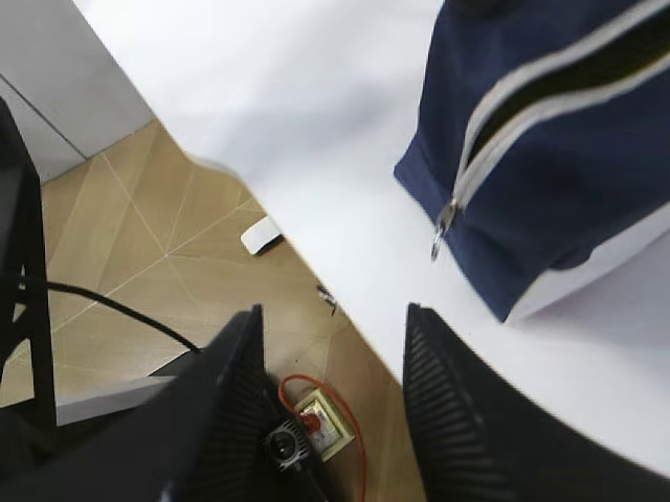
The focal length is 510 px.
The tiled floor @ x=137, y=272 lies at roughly 123.9 centimeters from the camera.
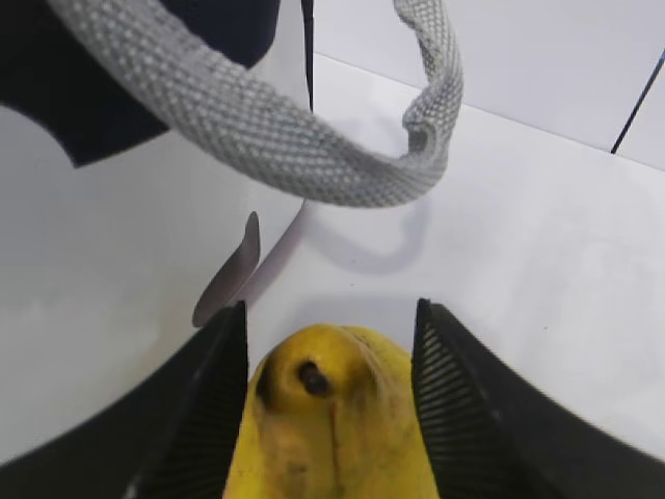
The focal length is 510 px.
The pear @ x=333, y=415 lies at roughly 11.9 centimeters from the camera.
